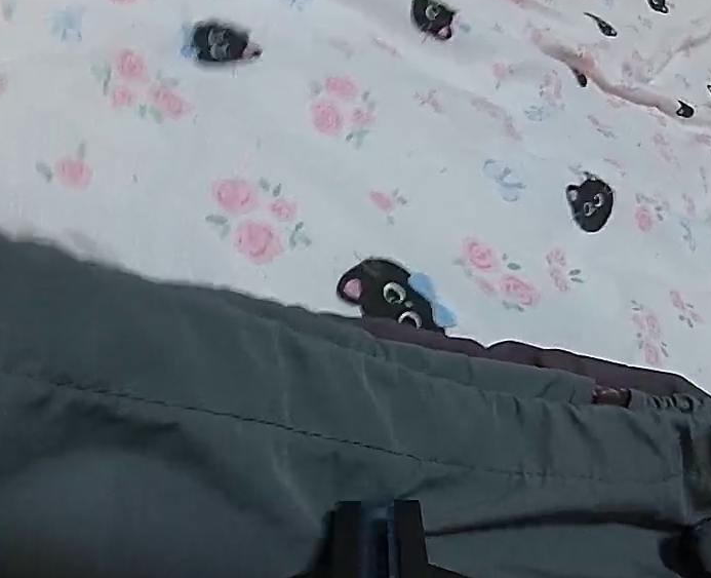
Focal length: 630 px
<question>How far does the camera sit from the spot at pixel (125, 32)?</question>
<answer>That's 202 mm.</answer>
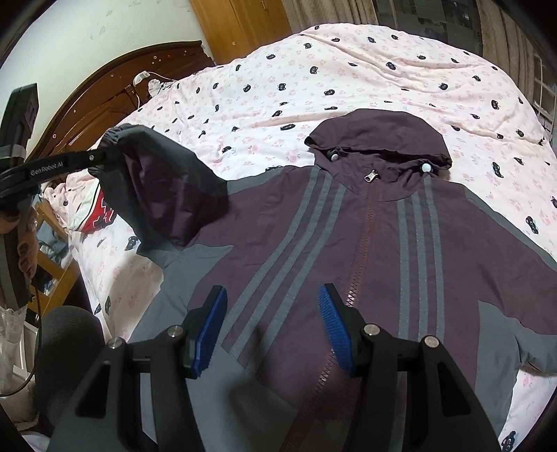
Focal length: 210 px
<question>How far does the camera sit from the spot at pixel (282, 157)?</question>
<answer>That's 349 mm.</answer>
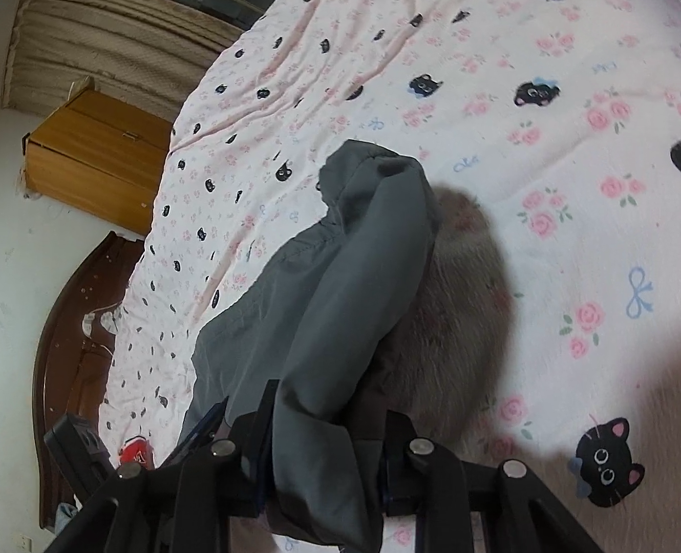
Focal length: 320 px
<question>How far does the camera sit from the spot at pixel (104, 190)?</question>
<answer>That's 1407 mm.</answer>
